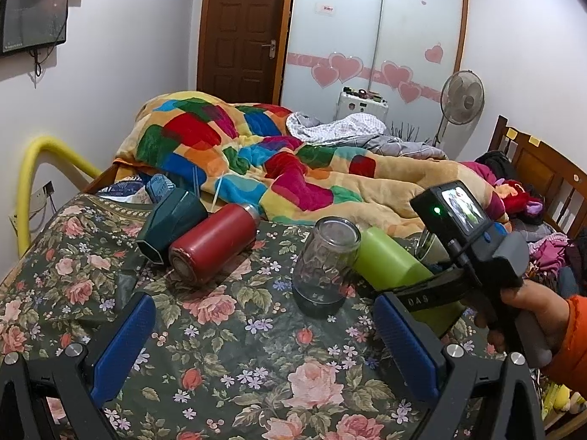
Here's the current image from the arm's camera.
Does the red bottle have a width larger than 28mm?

yes

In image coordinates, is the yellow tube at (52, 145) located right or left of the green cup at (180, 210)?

left

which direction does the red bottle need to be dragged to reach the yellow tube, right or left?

left

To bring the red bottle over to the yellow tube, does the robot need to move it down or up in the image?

up

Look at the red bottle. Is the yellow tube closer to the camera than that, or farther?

farther

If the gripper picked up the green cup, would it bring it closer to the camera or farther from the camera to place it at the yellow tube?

farther

